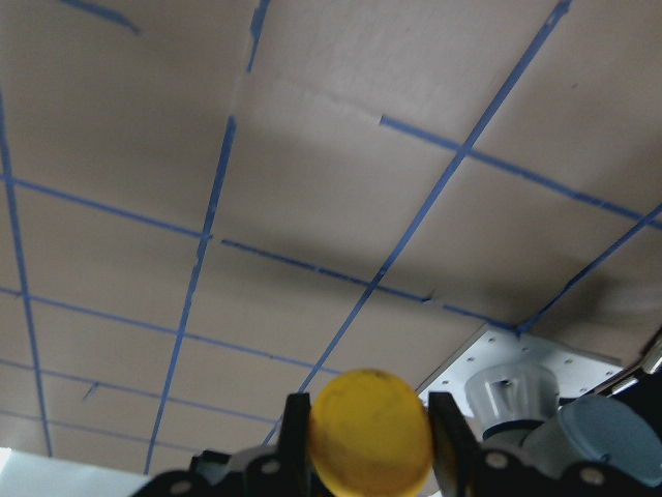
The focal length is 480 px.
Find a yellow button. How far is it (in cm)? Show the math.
Location: (368, 427)
Edge pixels: (308, 433), (430, 433)
Apparent span = 430 - 308 = 122 px
Actual span ~ 3.5 cm
Distance = focal length * actual span / apparent span = 480 * 3.5 / 122 = 13.8 cm
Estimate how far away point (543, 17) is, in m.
0.412
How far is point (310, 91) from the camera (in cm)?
47.3
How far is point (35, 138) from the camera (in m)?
0.529
